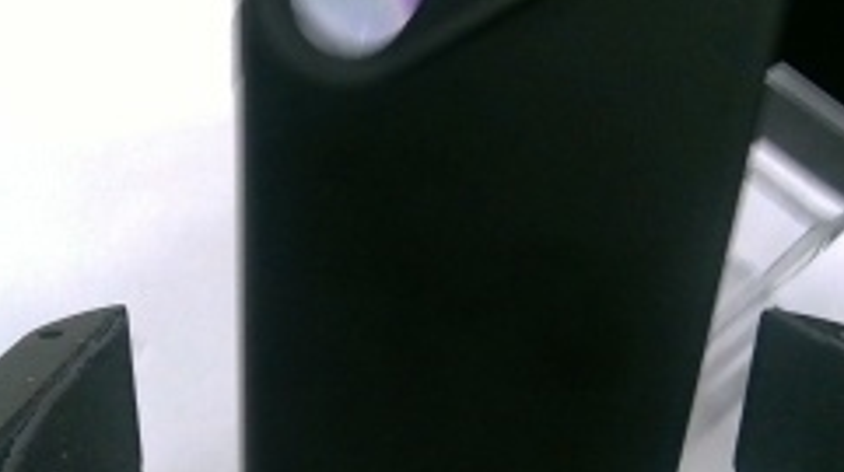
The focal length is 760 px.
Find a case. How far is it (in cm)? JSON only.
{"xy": [495, 319], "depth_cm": 11.7}
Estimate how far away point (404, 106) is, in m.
0.11
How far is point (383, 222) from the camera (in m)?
0.11
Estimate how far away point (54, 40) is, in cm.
28.0
